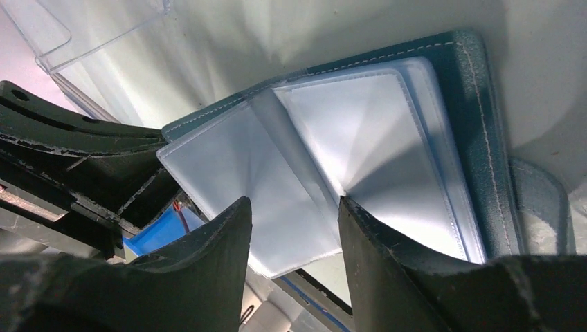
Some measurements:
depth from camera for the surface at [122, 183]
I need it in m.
About 0.182 meters.

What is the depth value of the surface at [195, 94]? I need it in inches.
About 7.8 inches.

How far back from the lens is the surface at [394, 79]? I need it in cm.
About 8.5 centimeters.

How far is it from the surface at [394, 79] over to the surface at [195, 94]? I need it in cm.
About 14.9 centimeters.

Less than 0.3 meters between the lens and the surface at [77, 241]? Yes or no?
Yes.

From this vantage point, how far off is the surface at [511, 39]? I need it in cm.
About 6.8 centimeters.

